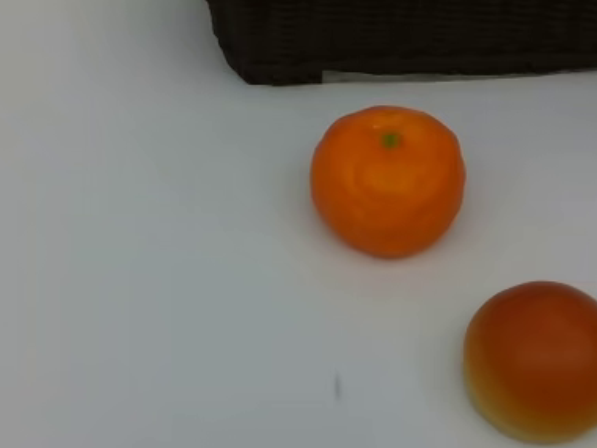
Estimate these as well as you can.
In this photo, of the tangerine and the red-orange fruit, the one closer to the camera is the red-orange fruit.
The breadth of the tangerine is about 6.8 centimetres.
